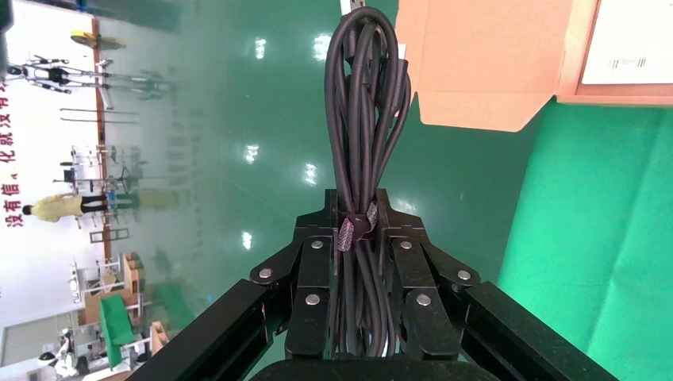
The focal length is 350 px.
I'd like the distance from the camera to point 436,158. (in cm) 52.9 centimeters
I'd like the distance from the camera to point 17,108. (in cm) 315.1 centimeters
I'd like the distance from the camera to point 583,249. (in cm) 39.7 centimeters
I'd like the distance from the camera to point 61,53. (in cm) 322.9 centimeters
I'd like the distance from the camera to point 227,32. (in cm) 102.1 centimeters
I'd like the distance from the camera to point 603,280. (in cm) 38.6 centimeters
